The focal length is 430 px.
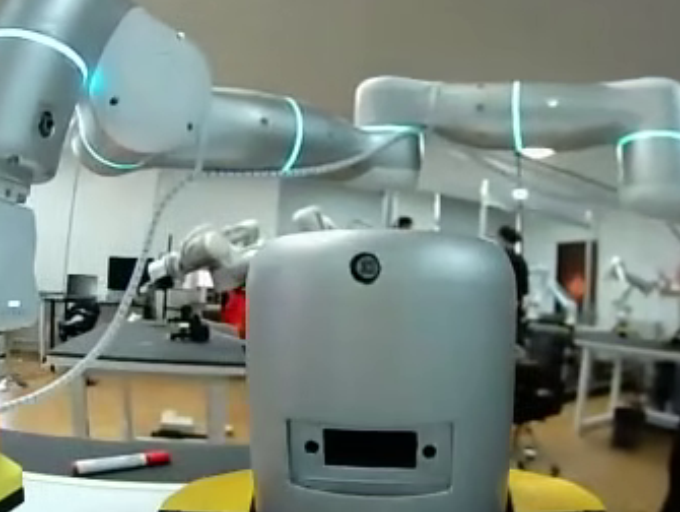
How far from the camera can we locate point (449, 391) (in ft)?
0.212

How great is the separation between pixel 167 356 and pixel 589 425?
309.1 cm

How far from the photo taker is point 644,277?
3.013m

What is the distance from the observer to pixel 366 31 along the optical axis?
251.4 centimetres

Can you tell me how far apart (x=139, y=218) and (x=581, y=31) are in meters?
4.496

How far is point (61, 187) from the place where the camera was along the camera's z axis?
13.368 ft

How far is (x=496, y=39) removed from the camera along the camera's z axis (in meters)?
2.375

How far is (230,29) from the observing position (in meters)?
2.540

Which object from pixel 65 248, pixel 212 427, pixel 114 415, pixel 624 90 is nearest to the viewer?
pixel 624 90

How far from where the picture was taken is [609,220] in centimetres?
441.0

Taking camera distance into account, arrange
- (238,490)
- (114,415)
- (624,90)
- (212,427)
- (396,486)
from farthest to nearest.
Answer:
(114,415) > (212,427) > (624,90) > (238,490) > (396,486)

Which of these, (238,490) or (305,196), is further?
(305,196)

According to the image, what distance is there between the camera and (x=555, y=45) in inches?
90.00

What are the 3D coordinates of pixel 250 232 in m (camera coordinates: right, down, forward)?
(-0.481, -0.128, 2.282)

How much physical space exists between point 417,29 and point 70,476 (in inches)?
108.50

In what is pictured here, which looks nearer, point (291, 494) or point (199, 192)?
point (291, 494)

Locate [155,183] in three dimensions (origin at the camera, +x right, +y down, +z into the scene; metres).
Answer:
(-2.135, -0.848, 4.595)

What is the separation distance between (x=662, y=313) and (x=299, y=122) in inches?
153.11

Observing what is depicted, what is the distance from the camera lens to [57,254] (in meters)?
3.985

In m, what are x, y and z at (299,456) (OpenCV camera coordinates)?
(-0.008, 0.034, 0.067)

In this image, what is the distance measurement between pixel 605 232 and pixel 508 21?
11.120 ft

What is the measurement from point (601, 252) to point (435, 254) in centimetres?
546.9

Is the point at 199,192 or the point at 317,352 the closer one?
the point at 317,352
